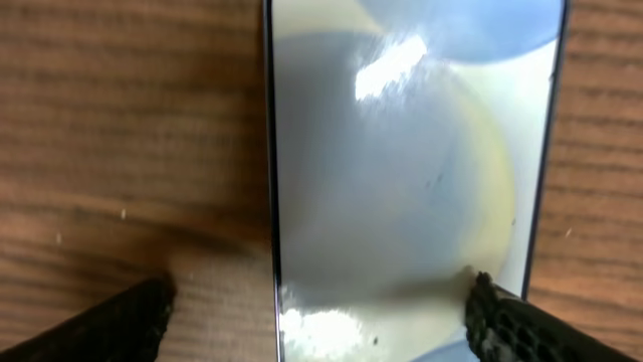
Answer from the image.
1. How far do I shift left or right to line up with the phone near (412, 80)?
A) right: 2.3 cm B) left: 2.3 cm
A
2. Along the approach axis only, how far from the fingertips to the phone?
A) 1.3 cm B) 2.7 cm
A
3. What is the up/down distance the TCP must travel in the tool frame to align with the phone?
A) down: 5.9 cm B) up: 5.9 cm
B
